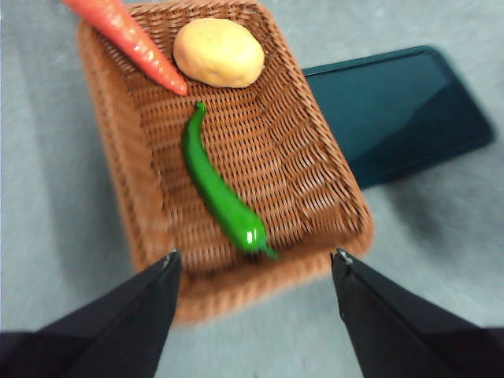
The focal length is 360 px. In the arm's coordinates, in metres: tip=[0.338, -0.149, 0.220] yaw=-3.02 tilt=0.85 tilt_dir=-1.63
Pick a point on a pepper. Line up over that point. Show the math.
Pepper: pixel (221, 197)
Where the gripper would land: (219, 315)
Gap right in the image: about -0.002 m
Gap up in the image: about 0.098 m
Image right, in the arm's axes = (cos(yaw), sin(yaw)) = (cos(-3.02), sin(-3.02)) = (-0.993, -0.121)
Image up, in the arm's axes = (-sin(yaw), cos(yaw)) = (0.121, -0.993)
Move = gap right * image right + gap up * image up = -0.002 * (-0.993, -0.121) + 0.098 * (0.121, -0.993) = (0.014, -0.097) m
New position = tip + move = (0.338, -0.149) + (0.014, -0.097) = (0.352, -0.246) m
Distance to move = sqrt(0.014^2 + (-0.097)^2) = 0.098 m
Lined up to begin with (within 0.02 m)? 0.098 >= 0.02, so no
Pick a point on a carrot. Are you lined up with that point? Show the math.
Carrot: pixel (126, 35)
Where the gripper would land: (219, 315)
Gap right in the image: about -0.097 m
Gap up in the image: about 0.230 m
Image right, in the arm's axes = (cos(yaw), sin(yaw)) = (cos(-3.02), sin(-3.02)) = (-0.993, -0.121)
Image up, in the arm's axes = (-sin(yaw), cos(yaw)) = (0.121, -0.993)
Move = gap right * image right + gap up * image up = -0.097 * (-0.993, -0.121) + 0.230 * (0.121, -0.993) = (0.124, -0.217) m
New position = tip + move = (0.338, -0.149) + (0.124, -0.217) = (0.462, -0.366) m
Distance to move = sqrt(0.124^2 + (-0.217)^2) = 0.250 m
Lined up (within 0.02 m)? 0.250 >= 0.02, so no
